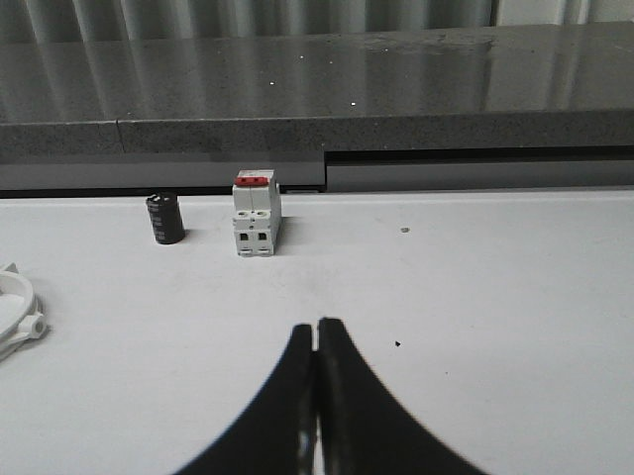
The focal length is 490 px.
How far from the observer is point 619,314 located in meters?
0.38

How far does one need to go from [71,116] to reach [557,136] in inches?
21.20

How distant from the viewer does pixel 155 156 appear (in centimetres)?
57.1

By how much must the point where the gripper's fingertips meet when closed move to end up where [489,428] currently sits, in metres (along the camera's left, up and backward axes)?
(-0.102, -0.090, -0.178)

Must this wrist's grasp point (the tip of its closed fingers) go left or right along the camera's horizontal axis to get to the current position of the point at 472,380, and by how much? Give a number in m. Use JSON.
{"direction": "right", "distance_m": 0.102}

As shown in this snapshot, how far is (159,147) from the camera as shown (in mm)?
553

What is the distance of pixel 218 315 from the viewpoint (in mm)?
400

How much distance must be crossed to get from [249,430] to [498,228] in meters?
0.47

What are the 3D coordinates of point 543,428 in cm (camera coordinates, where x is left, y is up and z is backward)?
(-13.7, -12.1, -29.3)

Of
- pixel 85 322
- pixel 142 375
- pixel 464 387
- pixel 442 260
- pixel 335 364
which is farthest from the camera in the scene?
pixel 442 260

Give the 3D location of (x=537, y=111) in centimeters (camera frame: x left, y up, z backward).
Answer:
(-23.0, 11.8, -50.7)

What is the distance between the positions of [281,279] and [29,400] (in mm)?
207

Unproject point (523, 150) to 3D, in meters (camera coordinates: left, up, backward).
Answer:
(-0.236, 0.084, -0.552)

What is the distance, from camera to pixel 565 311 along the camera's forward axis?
383mm

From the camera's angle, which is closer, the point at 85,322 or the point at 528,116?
the point at 85,322

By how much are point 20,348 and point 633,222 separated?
0.57 m

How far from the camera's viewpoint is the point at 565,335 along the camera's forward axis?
35.9cm

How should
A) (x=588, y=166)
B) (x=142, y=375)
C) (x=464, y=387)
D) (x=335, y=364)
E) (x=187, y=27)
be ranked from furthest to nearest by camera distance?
1. (x=187, y=27)
2. (x=588, y=166)
3. (x=142, y=375)
4. (x=464, y=387)
5. (x=335, y=364)

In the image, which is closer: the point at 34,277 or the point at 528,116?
the point at 34,277

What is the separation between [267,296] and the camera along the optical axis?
1.368 ft

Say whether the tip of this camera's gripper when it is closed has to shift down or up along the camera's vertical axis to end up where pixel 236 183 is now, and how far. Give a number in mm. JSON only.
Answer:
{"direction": "up", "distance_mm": 71}

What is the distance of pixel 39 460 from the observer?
29.1 cm

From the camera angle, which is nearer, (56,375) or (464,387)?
(464,387)

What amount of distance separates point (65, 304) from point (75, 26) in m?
0.86

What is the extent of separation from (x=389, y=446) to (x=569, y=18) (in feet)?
3.85

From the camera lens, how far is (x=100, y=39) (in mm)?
1060

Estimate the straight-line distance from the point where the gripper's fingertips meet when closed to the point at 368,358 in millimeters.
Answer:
243
